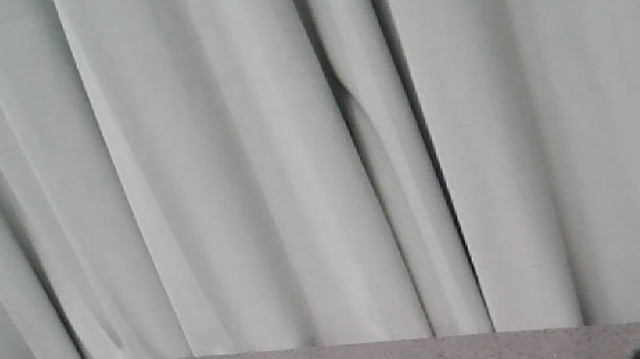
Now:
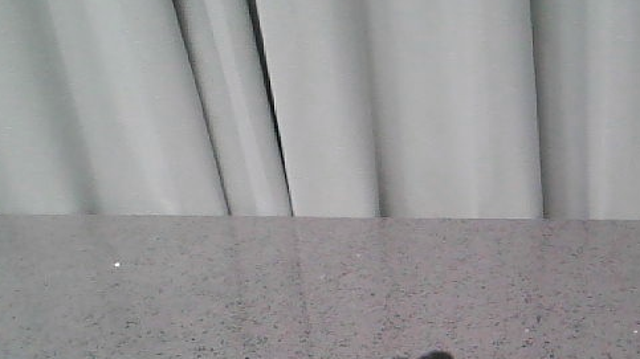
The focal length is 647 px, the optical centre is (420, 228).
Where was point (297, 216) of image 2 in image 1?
[499, 332]
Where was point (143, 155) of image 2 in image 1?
[350, 290]
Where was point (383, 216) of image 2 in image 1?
[587, 324]
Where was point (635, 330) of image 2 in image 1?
out of view
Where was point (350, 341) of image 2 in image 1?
out of view
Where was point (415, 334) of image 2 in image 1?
out of view
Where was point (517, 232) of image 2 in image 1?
out of view
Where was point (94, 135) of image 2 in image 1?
[306, 275]
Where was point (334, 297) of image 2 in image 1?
out of view
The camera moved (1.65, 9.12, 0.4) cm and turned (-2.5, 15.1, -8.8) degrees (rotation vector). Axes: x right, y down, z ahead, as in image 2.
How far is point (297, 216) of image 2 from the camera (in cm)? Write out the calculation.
Match in image 1: (499, 332)
Lens distortion: small
With the camera's turn undone = (499, 332) rotated by (2.5, -15.1, 8.8) degrees = (313, 301)
Shift in y = 301 − 216 = 85 px
Pixels from centre = 301 − 228 = 73 px
Depth = (focal length × move down − pixels from centre × move ahead) / shift = (647 × 9.12 − 73 × 0.4) / 85 = (5900.64 − 29.2) / 85 = 5871.44 / 85 = 69.1 cm
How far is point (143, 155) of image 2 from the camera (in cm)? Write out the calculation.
Match in image 1: (350, 290)
Lens distortion: small
With the camera's turn undone = (350, 290) rotated by (2.5, -15.1, 8.8) degrees = (162, 239)
Shift in y = 239 − 155 = 84 px
Pixels from centre = 239 − 228 = 11 px
Depth = (focal length × move down − pixels from centre × move ahead) / shift = (647 × 9.12 − 11 × 0.4) / 84 = (5900.64 − 4.4) / 84 = 5896.24 / 84 = 70.2 cm
